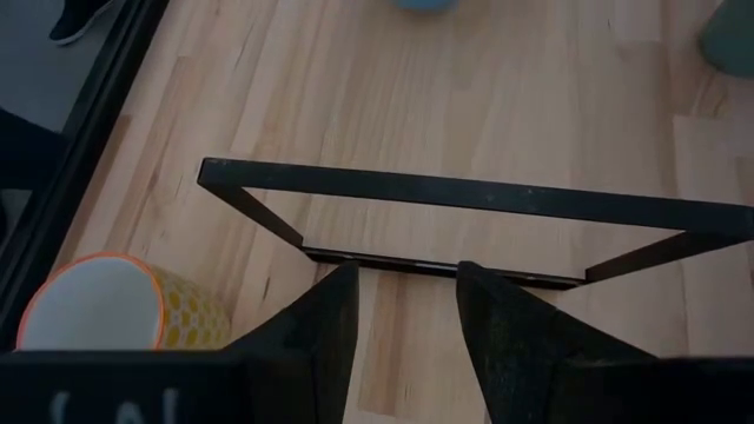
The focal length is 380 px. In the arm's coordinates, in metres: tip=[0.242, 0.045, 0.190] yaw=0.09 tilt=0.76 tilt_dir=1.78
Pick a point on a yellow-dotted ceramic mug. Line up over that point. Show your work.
Yellow-dotted ceramic mug: at (113, 304)
Where the gripper would land: (422, 342)
Offset right in the picture ≈ -0.186 m
Offset up in the picture ≈ 0.015 m
Picture right, in the arm's axes = (cos(yaw), sin(yaw)) = (cos(0.09), sin(0.09)) = (0.996, 0.090)
Picture up, in the arm's axes = (-sin(yaw), cos(yaw)) = (-0.090, 0.996)
Move = offset right * picture right + offset up * picture up = -0.186 * (0.996, 0.090) + 0.015 * (-0.090, 0.996) = (-0.187, -0.002) m
Target = tip + move = (0.242, 0.045) + (-0.187, -0.002) = (0.055, 0.043) m
Distance to move = sqrt((-0.187)^2 + (-0.002)^2) = 0.187 m
Already lined up (within 0.02 m)? 0.187 >= 0.02, so no
